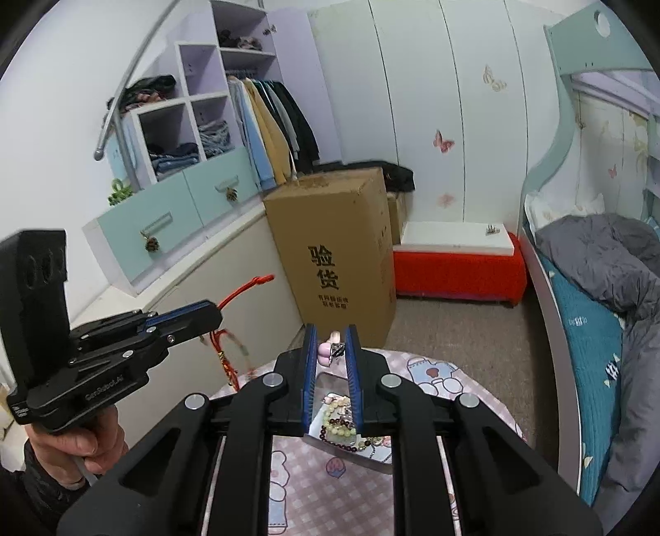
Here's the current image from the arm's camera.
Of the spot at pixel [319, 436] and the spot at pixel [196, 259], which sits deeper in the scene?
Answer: spot at pixel [196, 259]
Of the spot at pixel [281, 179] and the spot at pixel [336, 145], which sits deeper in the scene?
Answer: spot at pixel [336, 145]
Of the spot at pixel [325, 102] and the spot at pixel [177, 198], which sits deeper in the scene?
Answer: spot at pixel [325, 102]
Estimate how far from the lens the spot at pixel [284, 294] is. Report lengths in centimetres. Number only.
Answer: 122.1
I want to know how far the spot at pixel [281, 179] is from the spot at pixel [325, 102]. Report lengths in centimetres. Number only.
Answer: 57.3
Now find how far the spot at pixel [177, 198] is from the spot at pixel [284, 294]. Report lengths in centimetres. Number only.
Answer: 67.1
